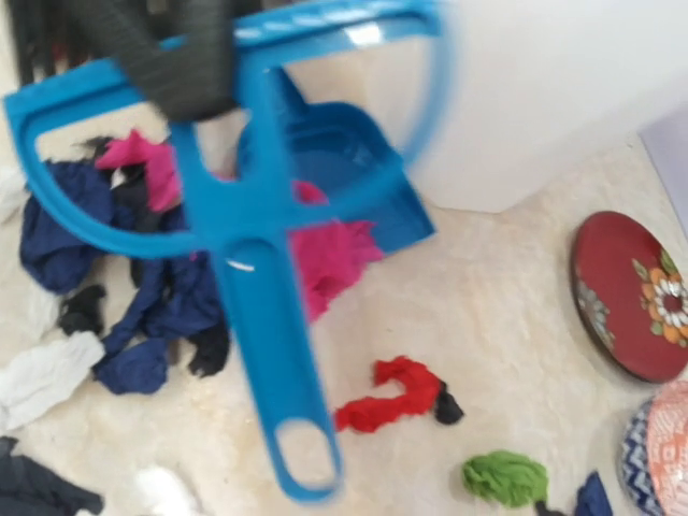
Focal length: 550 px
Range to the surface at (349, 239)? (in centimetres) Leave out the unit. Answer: 34.7
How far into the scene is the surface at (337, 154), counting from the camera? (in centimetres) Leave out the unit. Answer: 38.7
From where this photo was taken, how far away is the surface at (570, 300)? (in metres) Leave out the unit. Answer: 0.426
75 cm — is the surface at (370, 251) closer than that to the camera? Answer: yes
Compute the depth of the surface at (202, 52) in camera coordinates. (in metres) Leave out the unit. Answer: 0.106
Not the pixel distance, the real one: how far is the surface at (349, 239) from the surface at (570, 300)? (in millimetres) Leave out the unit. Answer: 204
